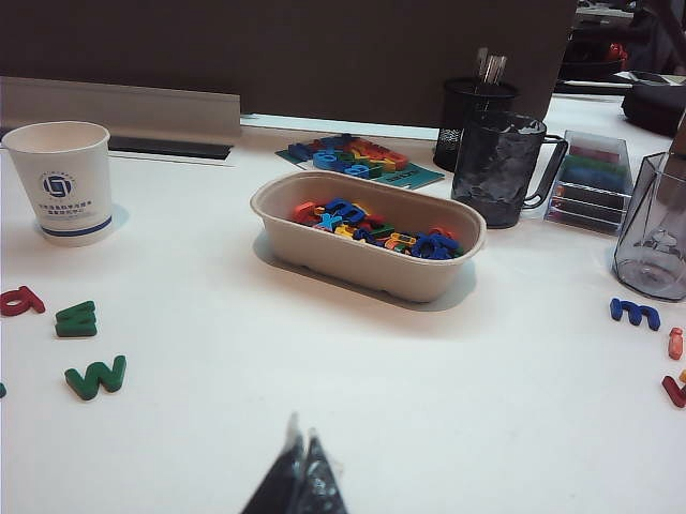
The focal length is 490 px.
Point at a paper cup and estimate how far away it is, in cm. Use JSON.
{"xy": [60, 160], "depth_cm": 35.9}
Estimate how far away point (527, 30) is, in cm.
61.5
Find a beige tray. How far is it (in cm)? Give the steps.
Position in the image: (413, 278)
Edges: (252, 207), (467, 259)
Apparent span = sqrt((467 - 252)**2 + (259 - 207)**2) = 221 px
Real span ~ 16.9 cm
Distance from the camera = focal length * real span / apparent span = 490 * 16.9 / 221 = 37.5 cm
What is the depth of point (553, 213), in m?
0.509
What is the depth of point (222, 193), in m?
0.512
